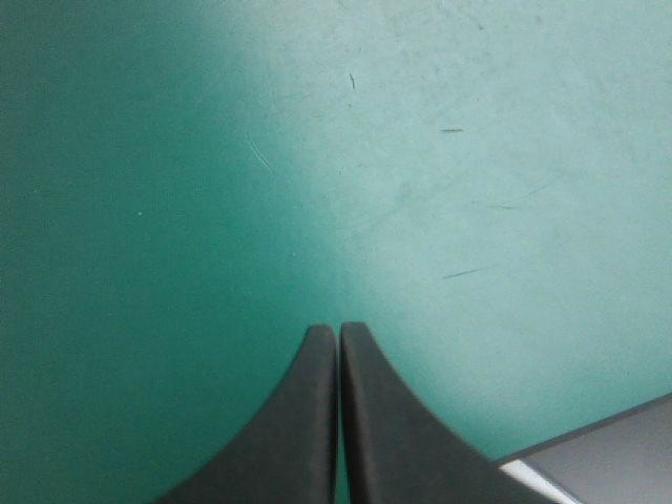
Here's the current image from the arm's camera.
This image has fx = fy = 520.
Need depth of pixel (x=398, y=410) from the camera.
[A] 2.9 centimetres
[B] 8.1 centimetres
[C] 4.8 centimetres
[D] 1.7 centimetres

[B] 8.1 centimetres

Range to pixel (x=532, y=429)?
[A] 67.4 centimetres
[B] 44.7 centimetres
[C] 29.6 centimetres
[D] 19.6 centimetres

[D] 19.6 centimetres

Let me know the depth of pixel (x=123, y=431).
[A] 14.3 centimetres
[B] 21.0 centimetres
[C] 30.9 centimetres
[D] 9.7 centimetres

[B] 21.0 centimetres

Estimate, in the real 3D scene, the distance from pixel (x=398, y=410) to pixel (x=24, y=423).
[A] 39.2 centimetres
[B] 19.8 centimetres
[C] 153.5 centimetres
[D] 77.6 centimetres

[B] 19.8 centimetres

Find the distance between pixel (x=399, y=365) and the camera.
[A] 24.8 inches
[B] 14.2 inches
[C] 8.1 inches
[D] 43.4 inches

[C] 8.1 inches

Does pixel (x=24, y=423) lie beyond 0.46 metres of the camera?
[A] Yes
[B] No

[B] No

